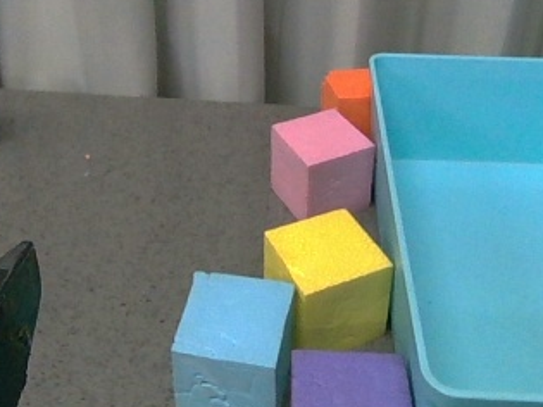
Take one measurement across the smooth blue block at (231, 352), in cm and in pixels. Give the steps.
Physical size ≈ 6.3 cm
Opposite edges: (173, 346), (289, 358)
Apparent size = √((289 - 173)² + (358 - 346)²) = 117 px
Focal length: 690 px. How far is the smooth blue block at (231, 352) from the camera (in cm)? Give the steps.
Depth = focal length · physical size / apparent size = 690 · 6.3 / 117 = 37.2 cm
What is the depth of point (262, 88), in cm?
72.4
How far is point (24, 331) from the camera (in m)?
0.095
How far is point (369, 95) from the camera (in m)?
0.580
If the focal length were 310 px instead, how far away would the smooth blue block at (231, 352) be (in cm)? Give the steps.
Depth = focal length · physical size / apparent size = 310 · 6.3 / 117 = 16.7 cm
